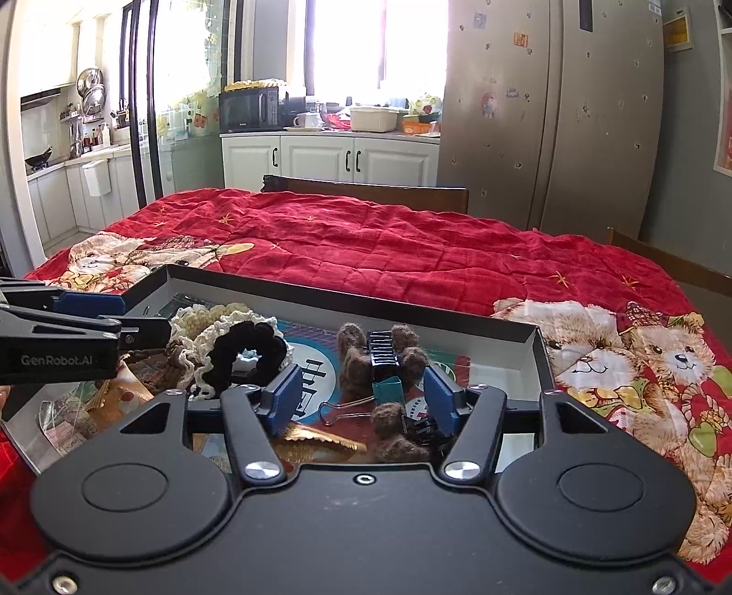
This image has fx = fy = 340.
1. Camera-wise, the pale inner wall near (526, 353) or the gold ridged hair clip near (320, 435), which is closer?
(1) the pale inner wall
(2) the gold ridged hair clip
2
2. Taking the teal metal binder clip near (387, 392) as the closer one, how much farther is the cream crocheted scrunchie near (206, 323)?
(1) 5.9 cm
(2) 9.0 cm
1
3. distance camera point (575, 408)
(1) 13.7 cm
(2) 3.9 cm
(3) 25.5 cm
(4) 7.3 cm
4
